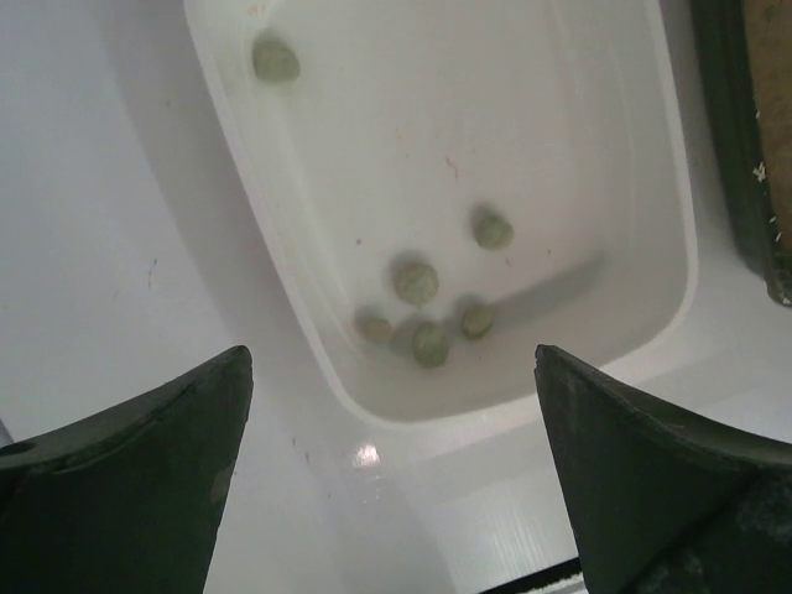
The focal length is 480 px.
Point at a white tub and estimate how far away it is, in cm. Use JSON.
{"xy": [430, 111], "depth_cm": 37.0}
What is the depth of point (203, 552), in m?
0.11
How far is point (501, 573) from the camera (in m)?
0.47
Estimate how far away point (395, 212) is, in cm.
38.5
